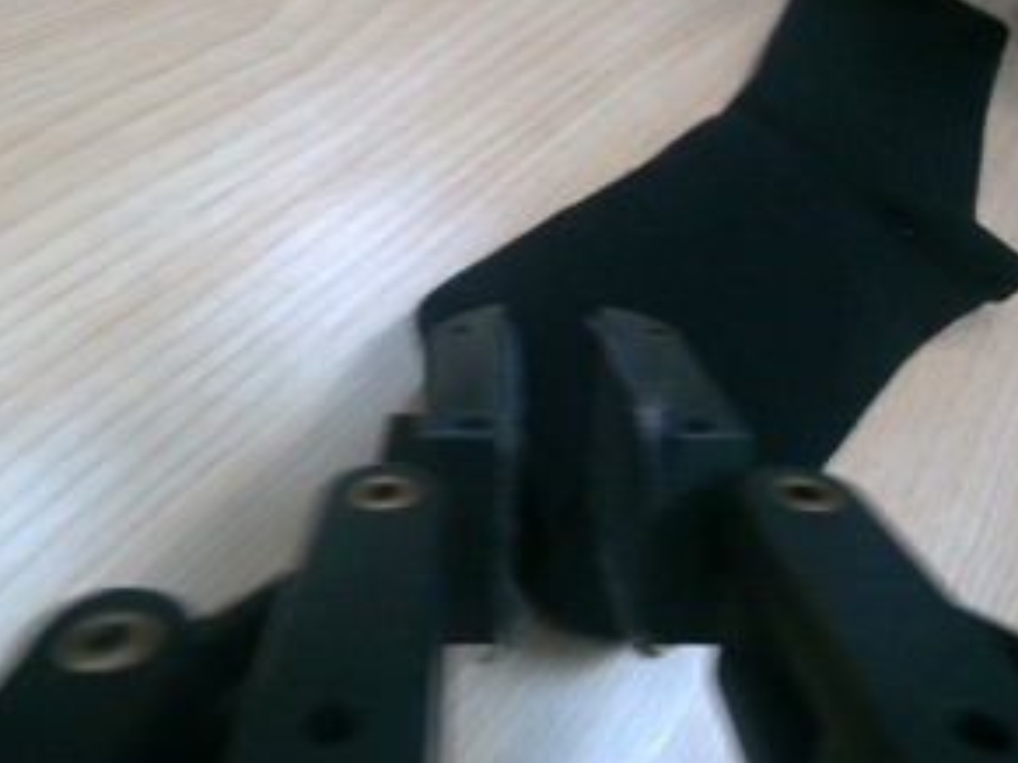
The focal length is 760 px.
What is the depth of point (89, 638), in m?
0.058
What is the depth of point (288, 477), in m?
0.138
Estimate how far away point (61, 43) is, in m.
0.177
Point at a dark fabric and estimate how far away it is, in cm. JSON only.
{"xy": [792, 236], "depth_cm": 19.4}
